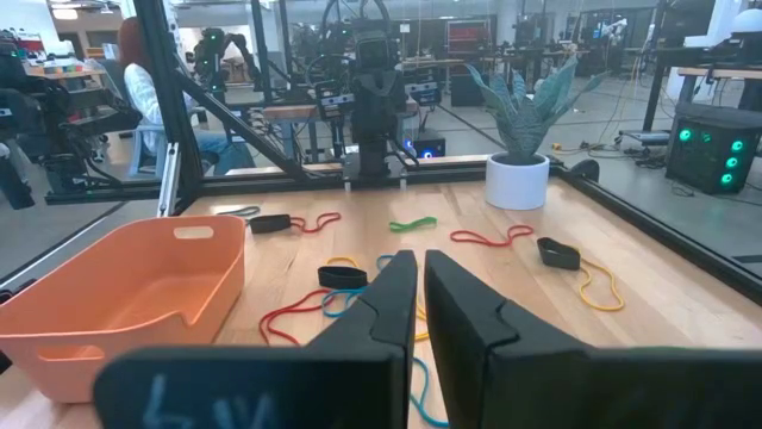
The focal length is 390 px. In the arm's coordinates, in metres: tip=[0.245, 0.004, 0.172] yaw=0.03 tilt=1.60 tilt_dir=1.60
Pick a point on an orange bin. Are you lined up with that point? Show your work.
Orange bin: at (144, 292)
Where the gripper would land if it went straight down: below the picture
Offset right in the picture ≈ -0.288 m
Offset up in the picture ≈ 0.286 m
Picture right, in the arm's axes = (cos(yaw), sin(yaw)) = (cos(0.03), sin(0.03)) = (1.000, 0.030)
Picture up, in the arm's axes = (-sin(yaw), cos(yaw)) = (-0.030, 1.000)
Move = offset right · picture right + offset up · picture up = -0.288 · (1.000, 0.030) + 0.286 · (-0.030, 1.000) = (-0.297, 0.277) m
Target = tip + move = (0.245, 0.004) + (-0.297, 0.277) = (-0.052, 0.281) m
Distance to move = √((-0.297)² + 0.277²) = 0.406 m
Lined up (within 0.02 m)? 0.406 ≥ 0.02, so no
